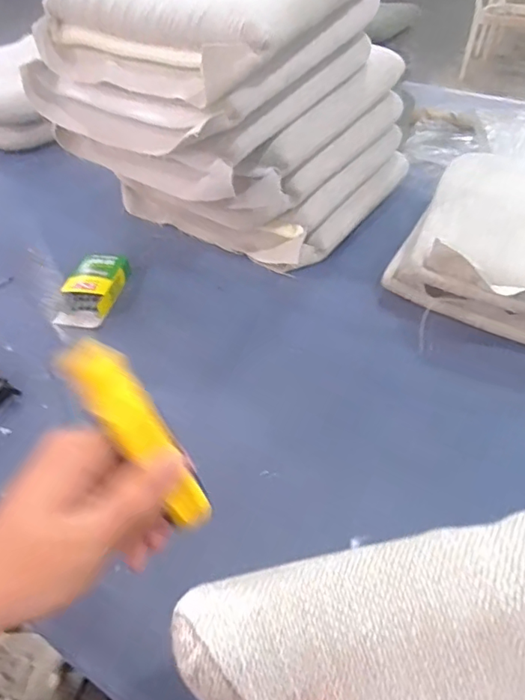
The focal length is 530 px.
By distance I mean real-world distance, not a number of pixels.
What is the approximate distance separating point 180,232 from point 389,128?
452 millimetres

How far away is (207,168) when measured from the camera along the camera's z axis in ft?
2.486

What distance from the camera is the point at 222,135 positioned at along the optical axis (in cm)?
71.0

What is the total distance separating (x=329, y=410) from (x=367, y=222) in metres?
0.501

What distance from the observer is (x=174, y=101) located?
718 millimetres

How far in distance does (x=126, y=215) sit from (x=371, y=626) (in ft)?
3.379

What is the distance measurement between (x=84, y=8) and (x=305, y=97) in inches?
14.75

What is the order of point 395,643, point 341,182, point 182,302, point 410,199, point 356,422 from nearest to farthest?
point 395,643, point 356,422, point 182,302, point 341,182, point 410,199

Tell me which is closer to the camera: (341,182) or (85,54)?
(85,54)

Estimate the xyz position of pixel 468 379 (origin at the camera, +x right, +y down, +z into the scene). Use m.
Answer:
(0.287, 0.041, 0.743)

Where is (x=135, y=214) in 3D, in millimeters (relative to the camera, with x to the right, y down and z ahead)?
(-258, -277, 1063)

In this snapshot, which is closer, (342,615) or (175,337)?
(342,615)

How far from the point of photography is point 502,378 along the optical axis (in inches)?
29.55

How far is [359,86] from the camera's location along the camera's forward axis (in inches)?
35.36

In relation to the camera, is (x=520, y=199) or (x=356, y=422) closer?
(x=356, y=422)

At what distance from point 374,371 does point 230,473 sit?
25.8 centimetres

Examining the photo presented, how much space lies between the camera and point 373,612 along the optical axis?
0.161 m

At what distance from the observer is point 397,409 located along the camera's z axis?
70.3 cm

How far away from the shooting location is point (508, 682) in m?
0.154

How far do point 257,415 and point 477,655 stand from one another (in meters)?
0.536

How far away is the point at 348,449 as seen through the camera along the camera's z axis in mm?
653

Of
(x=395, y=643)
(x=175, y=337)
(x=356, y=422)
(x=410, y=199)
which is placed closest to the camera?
(x=395, y=643)

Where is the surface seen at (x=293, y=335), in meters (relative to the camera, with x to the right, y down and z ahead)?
(0.046, -0.022, 0.790)
